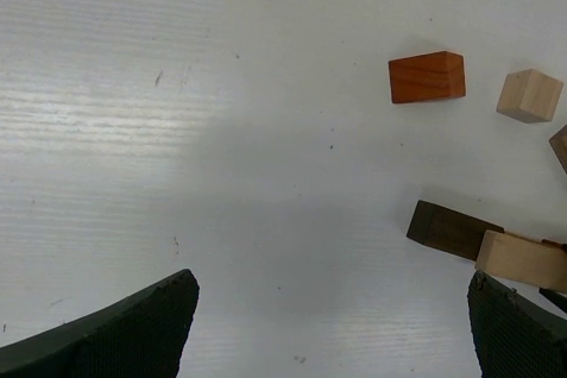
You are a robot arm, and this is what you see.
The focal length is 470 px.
With the cube at pixel <531, 93> as the goal, is the required motion of the brown block at pixel <426, 77> to the left or to the right in the image?
[a] right
[b] left
Answer: a
do the fingertips undershoot the cube at pixel <531, 93> when the gripper goes 40 centimetres forward?
[a] No
[b] Yes
Answer: a
